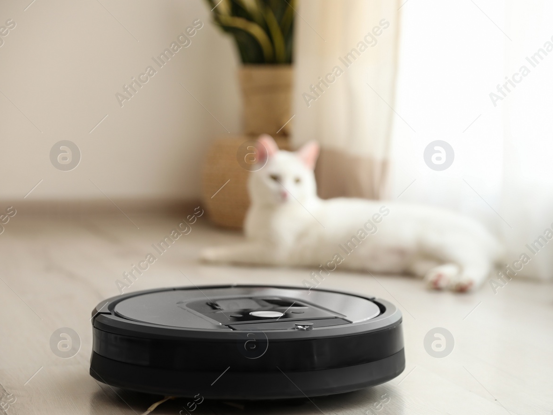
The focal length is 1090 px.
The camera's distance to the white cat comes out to 1.98 meters.
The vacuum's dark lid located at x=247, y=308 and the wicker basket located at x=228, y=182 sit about 1.20 meters from each other.
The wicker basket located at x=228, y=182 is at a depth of 2.52 meters.
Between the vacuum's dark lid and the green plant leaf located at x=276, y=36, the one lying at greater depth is the green plant leaf.
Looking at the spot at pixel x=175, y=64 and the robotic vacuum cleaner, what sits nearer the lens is the robotic vacuum cleaner.
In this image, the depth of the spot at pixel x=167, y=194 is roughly 2.84 meters.
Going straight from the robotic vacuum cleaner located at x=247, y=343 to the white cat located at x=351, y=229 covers 0.76 meters.
